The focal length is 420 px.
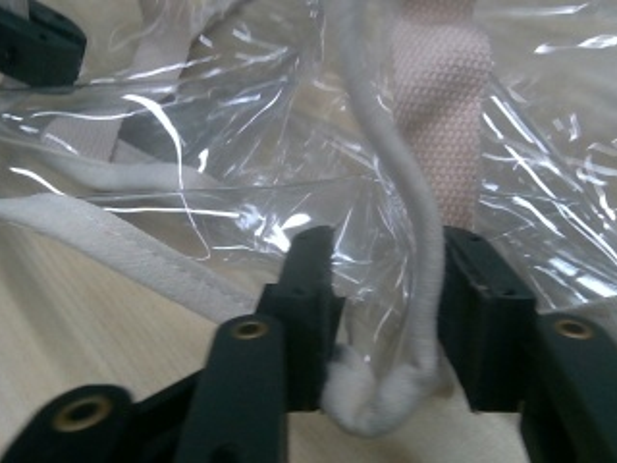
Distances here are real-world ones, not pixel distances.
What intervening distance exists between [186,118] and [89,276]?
79 mm

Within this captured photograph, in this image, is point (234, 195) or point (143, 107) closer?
point (234, 195)

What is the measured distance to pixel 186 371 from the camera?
5.35 inches

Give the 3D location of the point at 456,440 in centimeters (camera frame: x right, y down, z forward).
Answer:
(4.2, 6.0, 11.6)

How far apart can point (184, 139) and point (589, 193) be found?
163 mm

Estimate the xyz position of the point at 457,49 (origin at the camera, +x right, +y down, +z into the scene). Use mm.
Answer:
(41, -50, 112)

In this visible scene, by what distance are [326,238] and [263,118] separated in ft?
0.350

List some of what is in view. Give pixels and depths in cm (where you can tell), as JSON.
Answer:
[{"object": "edging cord", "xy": [421, 240]}, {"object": "cream strap", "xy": [440, 107], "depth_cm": 11.6}]

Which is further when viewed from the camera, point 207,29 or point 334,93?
point 207,29

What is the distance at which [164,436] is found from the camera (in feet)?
0.203

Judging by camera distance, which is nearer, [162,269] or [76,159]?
[162,269]

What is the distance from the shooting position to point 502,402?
2.86 inches

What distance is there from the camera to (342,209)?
154mm

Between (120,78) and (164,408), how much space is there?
193mm

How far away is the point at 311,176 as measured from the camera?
0.167 m

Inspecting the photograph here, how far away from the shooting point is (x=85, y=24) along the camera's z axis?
24.6cm

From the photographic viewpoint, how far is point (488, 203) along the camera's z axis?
0.149 metres

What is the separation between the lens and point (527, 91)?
17.4cm
